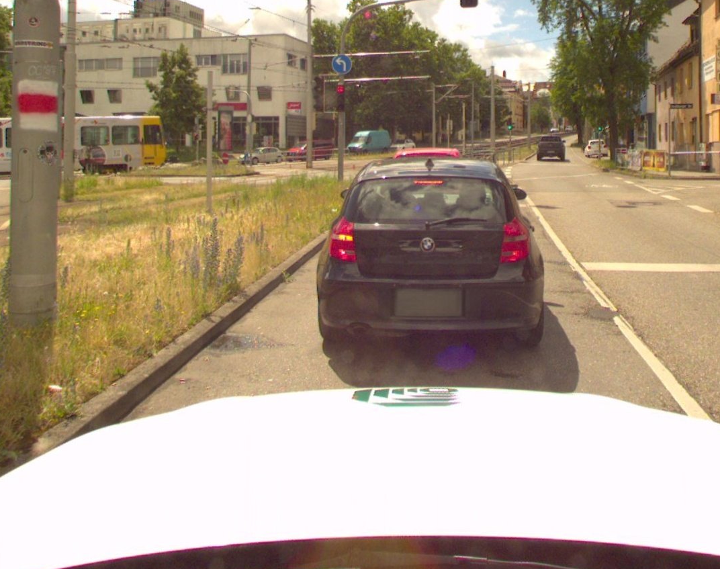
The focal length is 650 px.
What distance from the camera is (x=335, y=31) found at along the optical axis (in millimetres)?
73411

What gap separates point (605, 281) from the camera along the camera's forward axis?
721cm

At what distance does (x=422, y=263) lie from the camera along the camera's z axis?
4522mm

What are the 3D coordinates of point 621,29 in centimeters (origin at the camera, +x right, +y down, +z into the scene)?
(1407, -1332, 3225)

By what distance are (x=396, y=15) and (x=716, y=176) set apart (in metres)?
54.6

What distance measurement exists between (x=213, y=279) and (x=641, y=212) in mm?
10648

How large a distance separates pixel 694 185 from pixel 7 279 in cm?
2185

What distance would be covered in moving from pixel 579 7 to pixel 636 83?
6.26 metres

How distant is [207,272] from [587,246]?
5.98m

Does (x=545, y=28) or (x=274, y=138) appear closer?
(x=545, y=28)

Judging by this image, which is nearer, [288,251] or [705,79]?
[288,251]

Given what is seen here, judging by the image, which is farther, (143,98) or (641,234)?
(143,98)

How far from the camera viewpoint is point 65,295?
572cm

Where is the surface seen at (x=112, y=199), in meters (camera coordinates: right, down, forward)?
(-7.01, -2.47, 18.88)

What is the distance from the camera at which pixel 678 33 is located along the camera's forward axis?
4400cm

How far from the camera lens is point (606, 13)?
34.2m

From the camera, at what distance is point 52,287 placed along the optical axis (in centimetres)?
528

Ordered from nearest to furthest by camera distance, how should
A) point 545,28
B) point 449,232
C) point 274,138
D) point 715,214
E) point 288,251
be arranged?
point 449,232 → point 288,251 → point 715,214 → point 545,28 → point 274,138

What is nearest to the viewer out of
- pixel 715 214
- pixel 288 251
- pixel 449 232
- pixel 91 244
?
pixel 449 232

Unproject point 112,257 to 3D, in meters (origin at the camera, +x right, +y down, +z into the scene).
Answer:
(-2.93, -0.36, 8.04)

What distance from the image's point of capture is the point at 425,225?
448cm

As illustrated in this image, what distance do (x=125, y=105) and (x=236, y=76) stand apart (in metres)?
14.3

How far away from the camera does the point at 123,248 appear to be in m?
8.49
